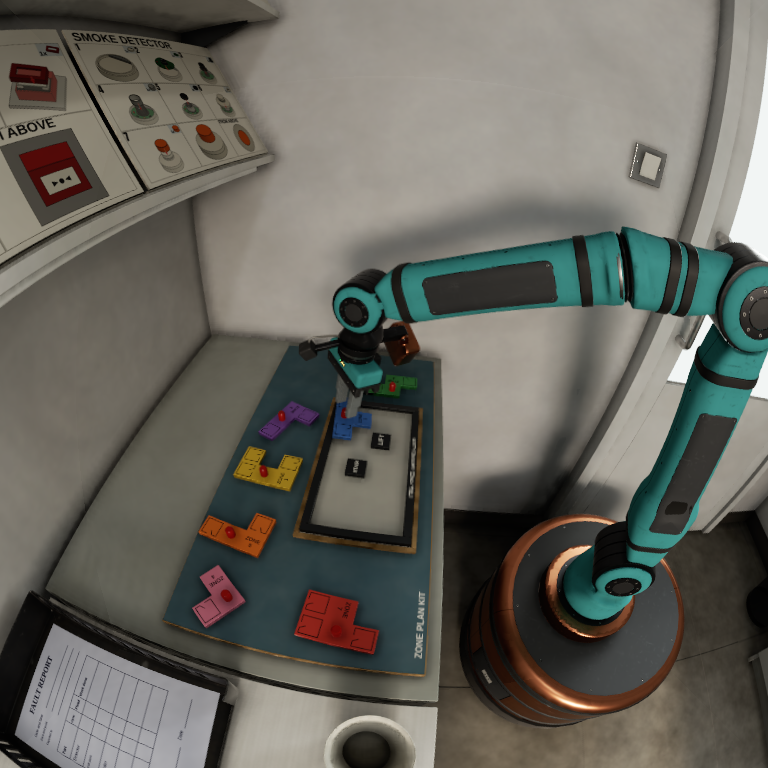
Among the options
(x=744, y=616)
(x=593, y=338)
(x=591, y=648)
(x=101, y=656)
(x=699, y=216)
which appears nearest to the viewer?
(x=101, y=656)

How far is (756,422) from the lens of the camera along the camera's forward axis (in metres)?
0.968

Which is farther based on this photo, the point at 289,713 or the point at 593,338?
the point at 593,338

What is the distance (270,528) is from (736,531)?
2246 millimetres

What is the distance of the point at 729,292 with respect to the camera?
31.6 centimetres

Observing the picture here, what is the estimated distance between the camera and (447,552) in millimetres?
1359

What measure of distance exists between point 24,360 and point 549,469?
1.414 metres

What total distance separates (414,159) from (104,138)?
23.19 inches

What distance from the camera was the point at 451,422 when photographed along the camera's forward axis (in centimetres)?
114.7

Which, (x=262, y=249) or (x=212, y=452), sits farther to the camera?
(x=262, y=249)

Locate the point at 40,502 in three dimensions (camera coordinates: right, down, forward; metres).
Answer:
(-0.552, 0.190, 0.438)

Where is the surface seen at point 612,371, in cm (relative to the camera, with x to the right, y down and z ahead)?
(64.3, -3.5, 97.6)

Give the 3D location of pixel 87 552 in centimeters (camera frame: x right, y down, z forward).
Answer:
(-49.6, 28.2, 48.2)

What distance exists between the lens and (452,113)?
64.8 centimetres

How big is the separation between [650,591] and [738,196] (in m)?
1.033

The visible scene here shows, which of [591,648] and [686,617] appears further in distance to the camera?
[686,617]

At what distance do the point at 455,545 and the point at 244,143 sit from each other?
1424 mm

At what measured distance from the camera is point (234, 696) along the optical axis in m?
0.350

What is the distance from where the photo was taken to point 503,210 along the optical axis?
0.763 m

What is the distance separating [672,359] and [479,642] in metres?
0.926

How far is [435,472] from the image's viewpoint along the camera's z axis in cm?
70.3

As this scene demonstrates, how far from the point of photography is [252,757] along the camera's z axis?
302 millimetres

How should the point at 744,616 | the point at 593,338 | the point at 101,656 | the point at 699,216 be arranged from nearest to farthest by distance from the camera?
the point at 101,656, the point at 699,216, the point at 593,338, the point at 744,616
